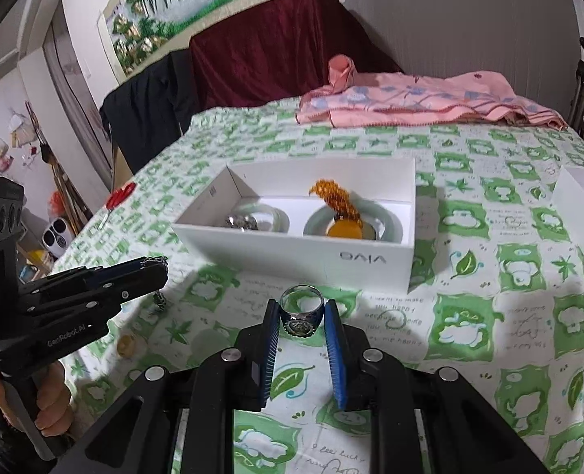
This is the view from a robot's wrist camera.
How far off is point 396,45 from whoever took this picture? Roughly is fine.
20 inches
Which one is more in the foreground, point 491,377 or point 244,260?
point 491,377
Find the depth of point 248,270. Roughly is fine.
8 inches
